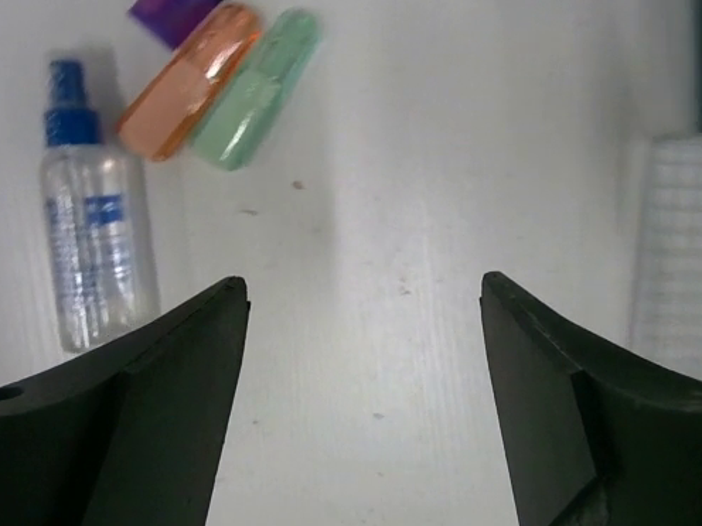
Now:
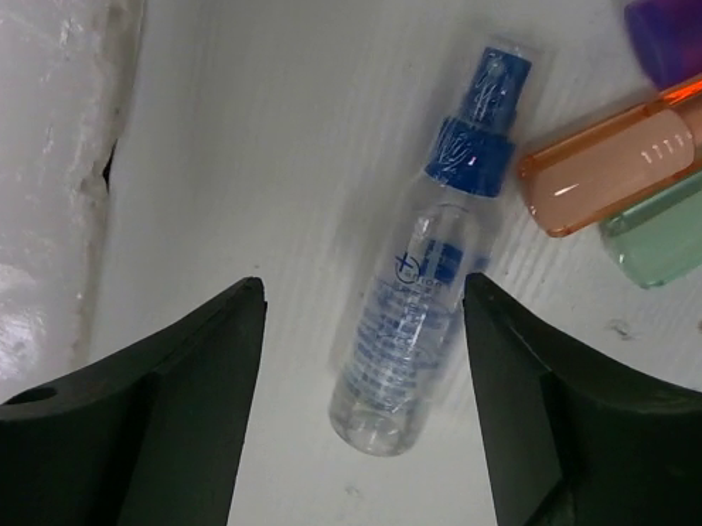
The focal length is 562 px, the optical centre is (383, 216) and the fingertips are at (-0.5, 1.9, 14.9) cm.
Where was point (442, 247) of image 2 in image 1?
[91, 190]
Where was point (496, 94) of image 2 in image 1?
[65, 86]
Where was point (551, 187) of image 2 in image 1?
[138, 130]
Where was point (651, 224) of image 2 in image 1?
[209, 129]
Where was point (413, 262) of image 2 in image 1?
[73, 204]
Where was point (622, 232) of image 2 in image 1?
[194, 141]
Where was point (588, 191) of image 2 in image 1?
[163, 123]
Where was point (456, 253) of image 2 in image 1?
[103, 192]
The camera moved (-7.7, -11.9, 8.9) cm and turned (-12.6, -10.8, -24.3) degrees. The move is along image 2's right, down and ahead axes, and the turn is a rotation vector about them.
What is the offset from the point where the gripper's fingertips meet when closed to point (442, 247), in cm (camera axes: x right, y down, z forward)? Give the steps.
Match in image 1: (91, 190)
Lens distortion: small
Without the rotation = (91, 190) rotated by (12.6, 10.8, 24.3) degrees = (261, -24)
Shift in y = -24 − 247 = -271 px
Pixels from centre = -24 − 216 = -240 px
Depth = (focal length × move down − pixels from centre × move ahead) / shift = (562 × (-11.9) − (-240) × 8.9) / (-271) = (-6687.8 − (-2136)) / (-271) = -4551.8 / (-271) = 16.8 cm
Right of the camera = (x − centre x) × depth / focal length = (442 − 383) × 16.8 / 562 = 1.8 cm
Down from the camera = (y − centre y) × depth / focal length = (247 − 216) × 16.8 / 562 = 0.9 cm
Offset = (right, down, depth) − fingertips = (1.8, 0.9, 16.8) − (-0.5, 1.9, 14.9) = (2.3, -1.0, 1.9) cm
If I closed now, would that point be between the fingertips? no
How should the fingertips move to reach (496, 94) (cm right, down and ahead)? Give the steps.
Match in image 1: (65, 86)
Lens distortion: small
Without the rotation = (65, 86) rotated by (12.6, 10.8, 24.3) degrees = (273, -139)
Shift in y = -139 − 94 = -233 px
Pixels from centre = -139 − 216 = -355 px
Depth = (focal length × move down − pixels from centre × move ahead) / shift = (562 × (-11.9) − (-355) × 8.9) / (-233) = (-6687.8 − (-3159.5)) / (-233) = -3528.3 / (-233) = 15.1 cm
Right of the camera = (x − centre x) × depth / focal length = (496 − 383) × 15.1 / 562 = 3.0 cm
Down from the camera = (y − centre y) × depth / focal length = (94 − 216) × 15.1 / 562 = -3.3 cm
Offset = (right, down, depth) − fingertips = (3.0, -3.3, 15.1) − (-0.5, 1.9, 14.9) = (3.5, -5.2, 0.2) cm
If I closed now, would that point be between the fingertips? no
